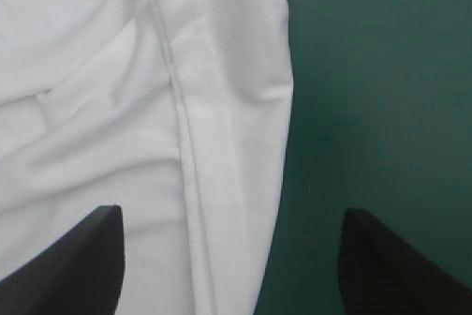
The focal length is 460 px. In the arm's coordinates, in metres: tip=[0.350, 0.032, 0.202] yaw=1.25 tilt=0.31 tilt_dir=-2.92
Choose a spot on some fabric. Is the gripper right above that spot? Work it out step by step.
Fabric: at (110, 56)
Spot straight below the gripper: (265, 160)
Gap right in the picture ≈ -0.085 m
Gap up in the picture ≈ 0.052 m
Picture right, in the arm's axes = (cos(yaw), sin(yaw)) = (cos(1.25), sin(1.25)) = (0.315, 0.949)
Picture up, in the arm's axes = (-sin(yaw), cos(yaw)) = (-0.949, 0.315)
Move = gap right · picture right + gap up · picture up = -0.085 · (0.315, 0.949) + 0.052 · (-0.949, 0.315) = (-0.076, -0.064) m
Goal = tip + move = (0.350, 0.032) + (-0.076, -0.064) = (0.274, -0.032) m
Distance to move = √((-0.076)² + (-0.064)²) = 0.099 m
Lined up (within 0.02 m)? 0.099 ≥ 0.02, so no
